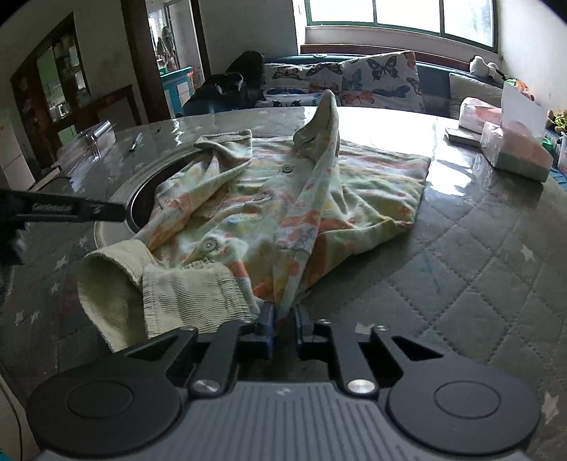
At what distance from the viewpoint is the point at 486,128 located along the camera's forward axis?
0.313 metres

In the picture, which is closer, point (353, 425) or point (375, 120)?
point (353, 425)

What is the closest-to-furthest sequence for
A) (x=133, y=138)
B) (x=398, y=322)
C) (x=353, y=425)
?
(x=353, y=425) → (x=398, y=322) → (x=133, y=138)

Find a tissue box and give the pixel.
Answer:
[517, 149]

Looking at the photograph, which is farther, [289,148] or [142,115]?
[142,115]

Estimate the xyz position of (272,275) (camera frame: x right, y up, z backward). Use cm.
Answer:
(-0.8, -1.9, -17.6)

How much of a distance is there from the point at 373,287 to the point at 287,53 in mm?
2147

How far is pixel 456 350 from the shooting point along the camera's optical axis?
0.135 m

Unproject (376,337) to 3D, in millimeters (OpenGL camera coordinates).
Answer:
(31, -31, -81)

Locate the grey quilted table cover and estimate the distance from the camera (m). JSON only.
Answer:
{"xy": [460, 254], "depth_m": 0.193}

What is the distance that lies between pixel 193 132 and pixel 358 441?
584mm

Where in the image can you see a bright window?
[400,15]

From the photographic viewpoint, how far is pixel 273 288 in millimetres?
166

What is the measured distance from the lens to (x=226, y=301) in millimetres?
152

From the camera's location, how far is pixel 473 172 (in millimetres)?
293

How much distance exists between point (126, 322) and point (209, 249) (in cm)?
9.5

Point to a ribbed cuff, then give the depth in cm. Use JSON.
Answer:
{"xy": [116, 283], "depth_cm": 13.5}

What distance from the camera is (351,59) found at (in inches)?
58.73

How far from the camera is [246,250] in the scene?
0.677ft

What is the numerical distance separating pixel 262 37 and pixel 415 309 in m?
2.229

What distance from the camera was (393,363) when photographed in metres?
0.064
